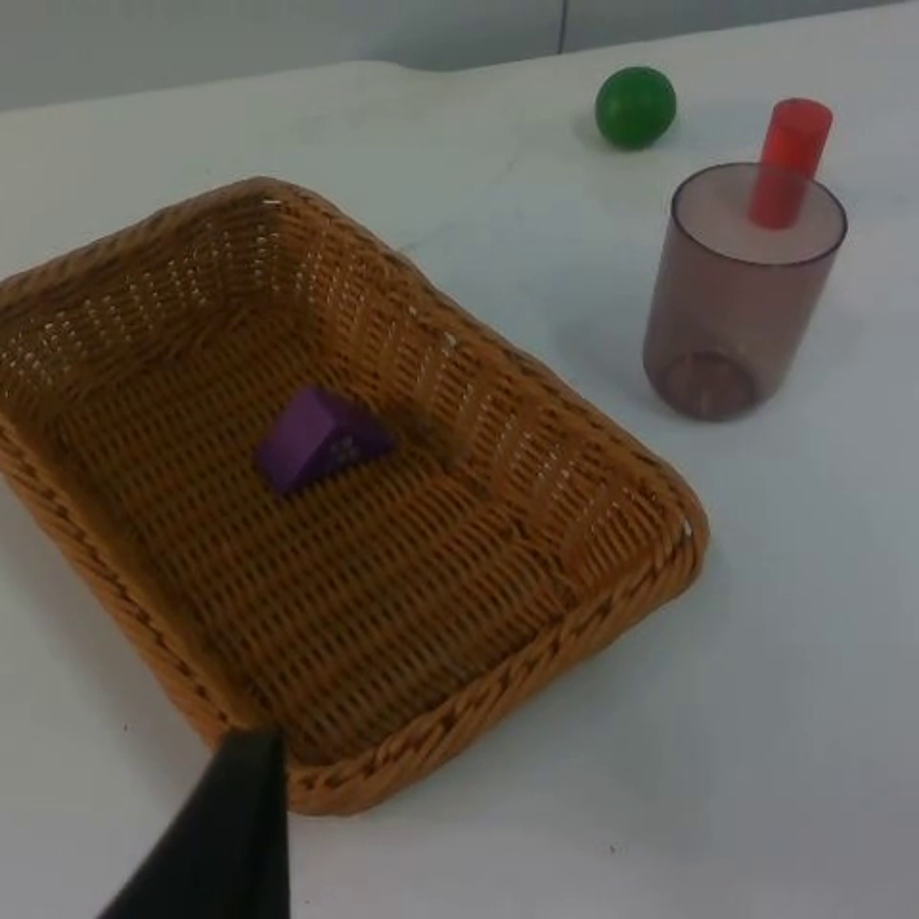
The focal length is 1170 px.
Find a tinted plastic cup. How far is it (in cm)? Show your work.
Pixel: (738, 286)
Edge pixels: (659, 270), (811, 317)
Apparent span = sqrt((811 - 659)^2 + (317 - 270)^2) = 159 px
Real span ≈ 6.6 cm
Depth = focal length * real span / apparent span = 1170 * 6.6 / 159 = 48.6 cm
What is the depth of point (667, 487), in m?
0.441
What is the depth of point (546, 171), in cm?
68.7
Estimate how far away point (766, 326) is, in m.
0.504
